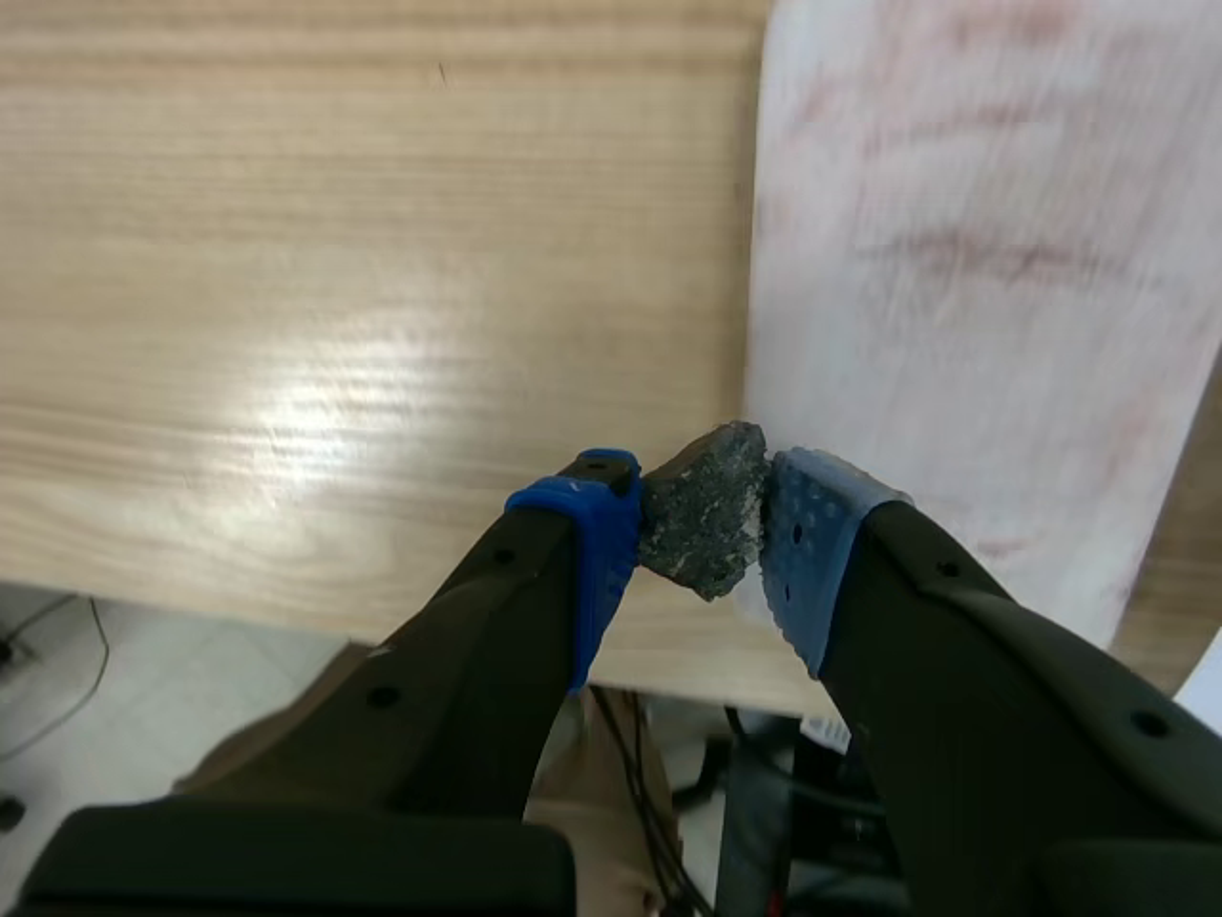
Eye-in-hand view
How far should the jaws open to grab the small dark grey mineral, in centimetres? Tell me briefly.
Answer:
2.2cm
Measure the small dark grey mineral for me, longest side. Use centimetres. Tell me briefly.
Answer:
close to 3.2cm
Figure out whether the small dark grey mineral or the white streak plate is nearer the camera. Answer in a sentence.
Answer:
The white streak plate is the nearer one.
